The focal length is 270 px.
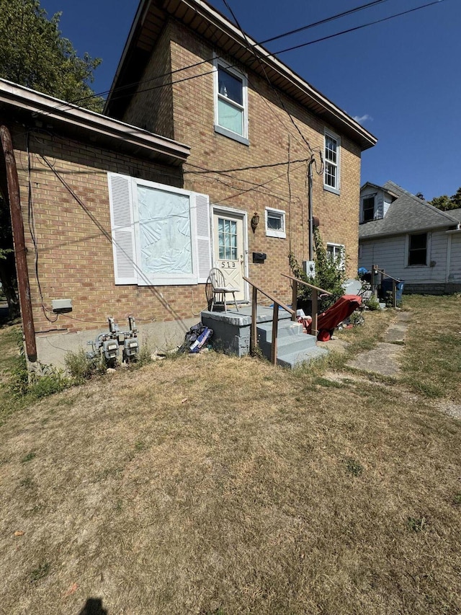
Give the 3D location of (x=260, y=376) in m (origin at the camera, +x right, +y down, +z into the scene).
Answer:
(0.44, 1.03, 4.00)

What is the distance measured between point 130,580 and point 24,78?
1810 centimetres

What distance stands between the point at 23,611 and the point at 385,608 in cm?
175

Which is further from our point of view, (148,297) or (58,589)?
(148,297)

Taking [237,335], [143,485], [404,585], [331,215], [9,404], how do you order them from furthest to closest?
1. [331,215]
2. [237,335]
3. [9,404]
4. [143,485]
5. [404,585]

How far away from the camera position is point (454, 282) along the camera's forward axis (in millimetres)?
12523

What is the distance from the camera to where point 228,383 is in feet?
12.5

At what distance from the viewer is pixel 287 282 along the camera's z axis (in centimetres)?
791

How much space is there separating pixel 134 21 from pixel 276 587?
882 centimetres

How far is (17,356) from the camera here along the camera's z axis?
6008 mm

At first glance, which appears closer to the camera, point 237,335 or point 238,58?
point 237,335

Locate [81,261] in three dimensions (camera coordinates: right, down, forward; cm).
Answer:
(-247, -76, 444)

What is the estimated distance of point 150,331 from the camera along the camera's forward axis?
17.1 ft

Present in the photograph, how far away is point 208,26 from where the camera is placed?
5.55 meters

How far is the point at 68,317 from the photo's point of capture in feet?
14.3

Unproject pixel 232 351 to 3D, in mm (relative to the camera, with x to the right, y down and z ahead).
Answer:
(33, 810, 4949)

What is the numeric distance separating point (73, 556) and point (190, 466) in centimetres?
89

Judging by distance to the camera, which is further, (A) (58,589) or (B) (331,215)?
(B) (331,215)

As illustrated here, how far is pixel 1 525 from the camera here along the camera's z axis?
1.82 m

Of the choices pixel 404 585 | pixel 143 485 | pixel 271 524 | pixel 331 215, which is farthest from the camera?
pixel 331 215

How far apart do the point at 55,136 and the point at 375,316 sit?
894cm

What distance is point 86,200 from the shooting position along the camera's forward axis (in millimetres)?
4484

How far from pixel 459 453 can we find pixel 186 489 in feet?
7.45
